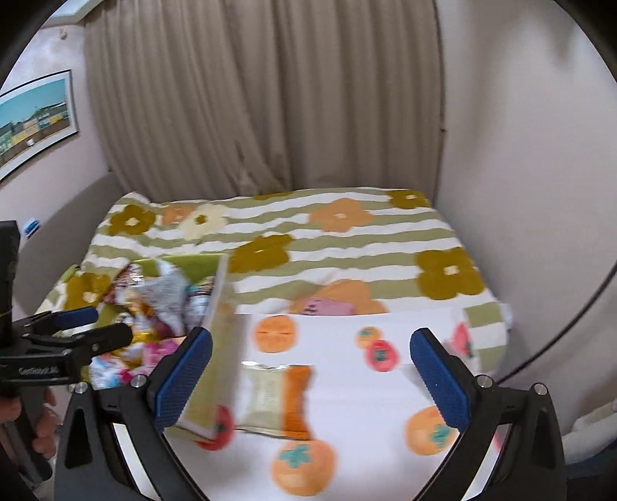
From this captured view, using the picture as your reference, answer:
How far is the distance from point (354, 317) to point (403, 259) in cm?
46.2

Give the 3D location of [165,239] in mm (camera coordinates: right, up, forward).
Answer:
(-712, 120, 1017)

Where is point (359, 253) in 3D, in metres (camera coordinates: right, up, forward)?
(0.185, 0.038, 0.860)

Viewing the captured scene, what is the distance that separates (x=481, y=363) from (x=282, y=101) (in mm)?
1418

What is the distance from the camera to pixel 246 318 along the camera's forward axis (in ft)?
1.473

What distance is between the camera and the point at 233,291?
410mm

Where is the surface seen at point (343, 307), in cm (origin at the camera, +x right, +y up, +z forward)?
(10.2, -13.1, 69.0)

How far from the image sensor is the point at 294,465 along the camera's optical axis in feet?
0.784

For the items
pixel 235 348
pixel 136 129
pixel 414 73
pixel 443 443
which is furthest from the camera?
pixel 136 129

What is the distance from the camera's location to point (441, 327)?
38.7cm

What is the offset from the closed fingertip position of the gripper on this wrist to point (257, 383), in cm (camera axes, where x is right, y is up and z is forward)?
(-7.5, -13.7, 17.6)

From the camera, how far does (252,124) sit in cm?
108.0

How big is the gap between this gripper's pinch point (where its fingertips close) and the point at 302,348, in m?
0.284

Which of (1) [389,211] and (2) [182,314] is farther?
(1) [389,211]

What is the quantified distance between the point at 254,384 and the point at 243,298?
435 millimetres

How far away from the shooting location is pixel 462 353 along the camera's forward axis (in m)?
0.323

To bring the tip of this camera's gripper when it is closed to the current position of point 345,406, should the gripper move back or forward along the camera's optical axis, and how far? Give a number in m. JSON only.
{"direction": "forward", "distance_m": 0.177}

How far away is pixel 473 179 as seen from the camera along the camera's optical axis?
868mm

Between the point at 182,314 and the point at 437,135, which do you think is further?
the point at 437,135

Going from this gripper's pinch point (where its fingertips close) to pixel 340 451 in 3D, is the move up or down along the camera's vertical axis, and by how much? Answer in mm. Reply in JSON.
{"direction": "down", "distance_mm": 229}

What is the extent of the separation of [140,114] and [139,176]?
444mm

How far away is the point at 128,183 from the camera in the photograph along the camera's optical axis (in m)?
1.236

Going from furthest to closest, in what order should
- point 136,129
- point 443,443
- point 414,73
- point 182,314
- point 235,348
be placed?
point 136,129
point 414,73
point 235,348
point 182,314
point 443,443

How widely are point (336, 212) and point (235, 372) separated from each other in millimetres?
864

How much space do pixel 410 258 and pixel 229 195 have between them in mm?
1148

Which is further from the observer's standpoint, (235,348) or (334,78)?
(334,78)

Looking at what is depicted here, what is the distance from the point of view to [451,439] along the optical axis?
9.12 inches
